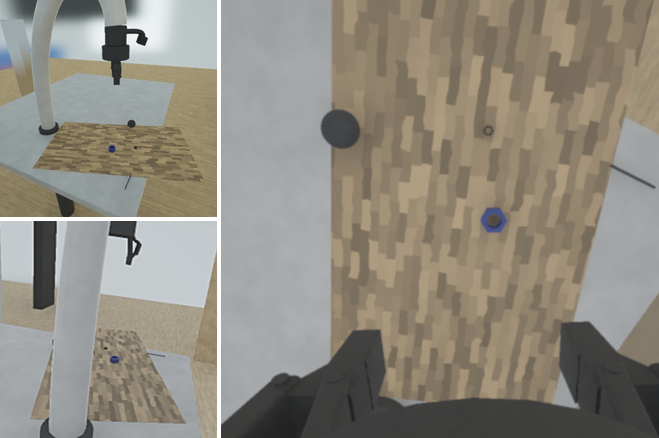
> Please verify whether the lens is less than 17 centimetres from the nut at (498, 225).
No
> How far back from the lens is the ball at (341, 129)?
Roughly 34.6 centimetres
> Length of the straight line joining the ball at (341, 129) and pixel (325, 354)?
Roughly 29.3 centimetres
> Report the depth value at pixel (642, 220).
Roughly 37.6 centimetres
